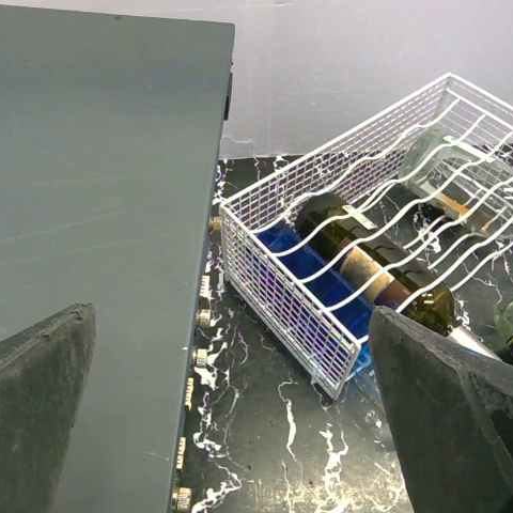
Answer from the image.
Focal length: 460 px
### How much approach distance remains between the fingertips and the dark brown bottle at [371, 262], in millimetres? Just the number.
247

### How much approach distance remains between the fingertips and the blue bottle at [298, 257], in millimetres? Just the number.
265

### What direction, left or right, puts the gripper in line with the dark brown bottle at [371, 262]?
right

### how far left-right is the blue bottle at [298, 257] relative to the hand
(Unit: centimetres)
right 7

